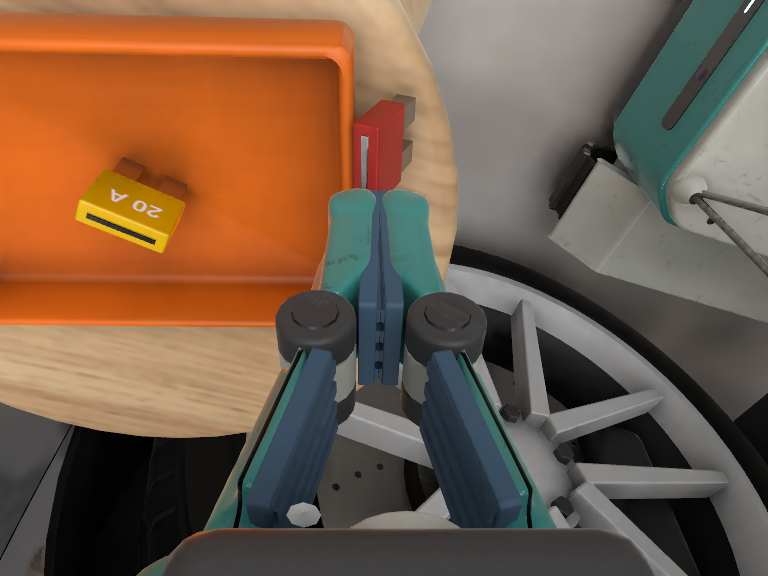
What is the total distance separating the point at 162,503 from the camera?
383 millimetres

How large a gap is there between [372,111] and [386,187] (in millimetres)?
25

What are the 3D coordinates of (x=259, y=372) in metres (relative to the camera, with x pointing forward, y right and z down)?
(0.285, -0.064, 0.044)

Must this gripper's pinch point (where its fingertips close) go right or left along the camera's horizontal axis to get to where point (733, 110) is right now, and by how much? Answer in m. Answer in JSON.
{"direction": "right", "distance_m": 0.279}

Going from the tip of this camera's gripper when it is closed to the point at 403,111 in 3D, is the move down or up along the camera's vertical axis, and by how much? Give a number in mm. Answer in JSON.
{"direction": "up", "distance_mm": 51}

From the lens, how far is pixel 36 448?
37.6 cm

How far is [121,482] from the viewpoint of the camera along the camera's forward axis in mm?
672

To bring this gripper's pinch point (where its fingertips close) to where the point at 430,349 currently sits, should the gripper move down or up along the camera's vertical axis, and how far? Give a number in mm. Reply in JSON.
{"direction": "down", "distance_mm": 18}

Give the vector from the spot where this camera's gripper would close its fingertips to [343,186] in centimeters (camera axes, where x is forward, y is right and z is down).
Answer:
(4.7, -1.2, -2.7)

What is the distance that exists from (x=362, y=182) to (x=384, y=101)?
28mm

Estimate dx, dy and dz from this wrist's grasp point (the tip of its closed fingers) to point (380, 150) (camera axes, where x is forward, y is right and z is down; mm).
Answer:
(34, 0, -36)

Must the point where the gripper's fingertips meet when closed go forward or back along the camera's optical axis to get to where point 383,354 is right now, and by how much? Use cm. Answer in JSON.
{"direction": "back", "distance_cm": 2.2}

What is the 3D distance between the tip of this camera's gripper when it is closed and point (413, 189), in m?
0.09

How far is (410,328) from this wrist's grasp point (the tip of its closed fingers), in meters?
0.04

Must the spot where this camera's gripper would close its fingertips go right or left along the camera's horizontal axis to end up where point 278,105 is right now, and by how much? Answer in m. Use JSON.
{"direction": "left", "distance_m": 0.035}

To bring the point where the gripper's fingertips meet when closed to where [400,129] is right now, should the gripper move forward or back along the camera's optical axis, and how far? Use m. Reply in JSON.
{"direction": "forward", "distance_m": 0.046}

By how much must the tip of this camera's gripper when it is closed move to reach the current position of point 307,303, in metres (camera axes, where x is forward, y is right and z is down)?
(-0.034, -0.013, 0.010)

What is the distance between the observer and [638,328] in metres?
0.89

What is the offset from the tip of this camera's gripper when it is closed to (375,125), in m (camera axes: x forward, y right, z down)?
(0.029, -0.001, -0.042)

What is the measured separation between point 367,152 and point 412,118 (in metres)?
0.03
